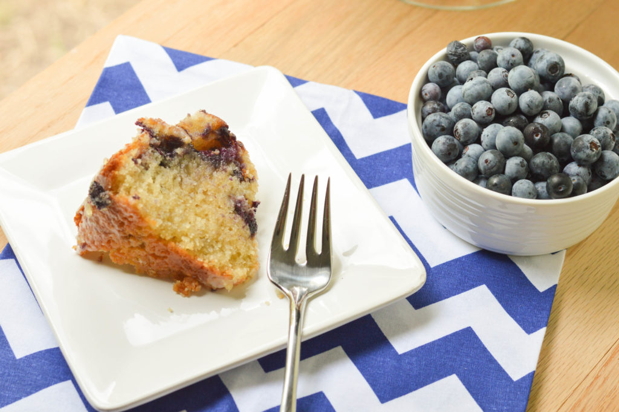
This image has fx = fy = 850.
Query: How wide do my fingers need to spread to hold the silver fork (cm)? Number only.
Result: 2.6
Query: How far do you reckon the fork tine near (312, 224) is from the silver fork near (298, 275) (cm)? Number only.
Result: 2.4
